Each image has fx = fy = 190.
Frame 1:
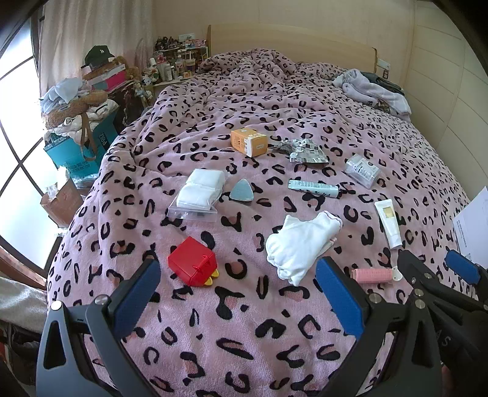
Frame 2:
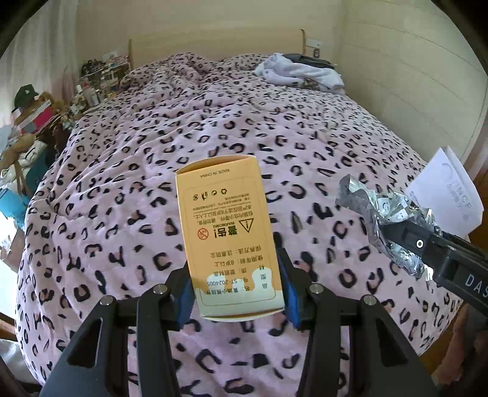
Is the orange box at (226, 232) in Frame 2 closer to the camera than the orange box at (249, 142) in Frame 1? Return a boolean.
true

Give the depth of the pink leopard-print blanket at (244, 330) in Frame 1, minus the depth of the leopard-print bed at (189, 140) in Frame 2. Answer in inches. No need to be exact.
-10

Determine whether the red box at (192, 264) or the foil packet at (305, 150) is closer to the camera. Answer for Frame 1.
red box

